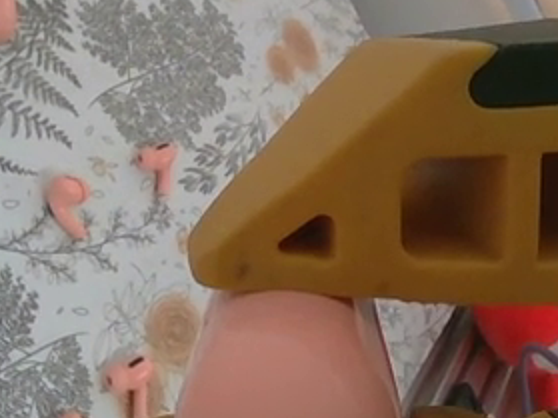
- Which object lies further away from the lens, the spot at (x=499, y=269) or the spot at (x=235, y=167)?
1. the spot at (x=499, y=269)
2. the spot at (x=235, y=167)
- 2
- How far from the spot at (x=539, y=323) is the spot at (x=235, y=167)?
1. 28.7 cm
2. 55.5 cm
- 1
- Please report the distance between the lens and the spot at (x=193, y=343).
1. 26.8 cm
2. 42.0 cm
3. 17.1 cm
4. 10.9 cm
- 2
- The spot at (x=429, y=261) and the spot at (x=539, y=323): which is further from the camera?
1. the spot at (x=429, y=261)
2. the spot at (x=539, y=323)
- 2
- Estimate the distance between the camera and the spot at (x=549, y=217).
1. 13.6 cm
2. 8.2 cm
3. 37.4 cm
4. 22.6 cm
- 2
- Depth reading at the spot at (x=555, y=137)?
1. 10.5 cm
2. 7.2 cm
3. 15.2 cm
- 2
- Distance from the spot at (x=499, y=269) to the spot at (x=429, y=261)? Use cm.
- 0.7 cm
- Please determine how far apart the spot at (x=555, y=137) and the spot at (x=193, y=343) are.
1. 24.7 cm
2. 36.4 cm
3. 53.5 cm
- 2
